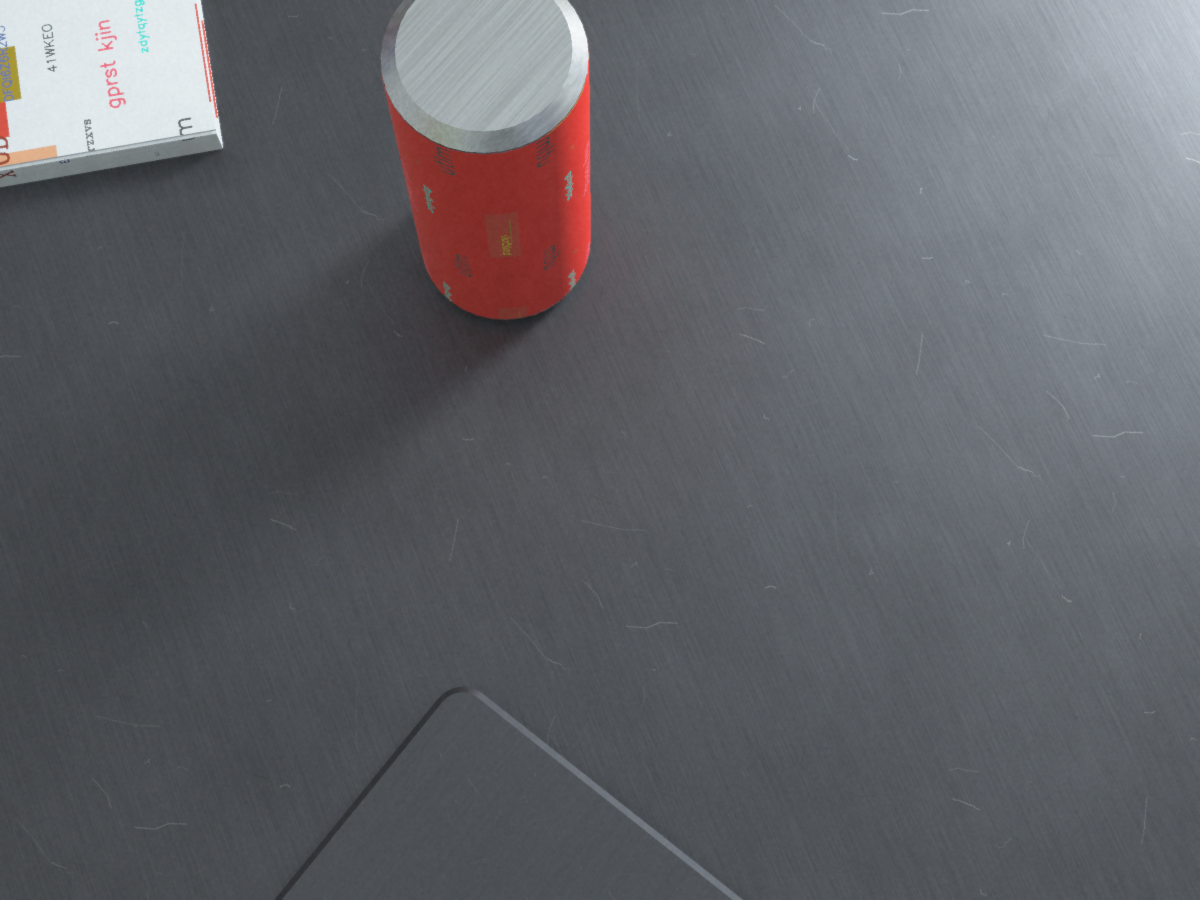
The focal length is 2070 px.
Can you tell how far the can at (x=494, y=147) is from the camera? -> Around 52.1 centimeters.
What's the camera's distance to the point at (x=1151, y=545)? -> Around 62.7 centimeters.
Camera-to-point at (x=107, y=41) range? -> Around 65.9 centimeters.
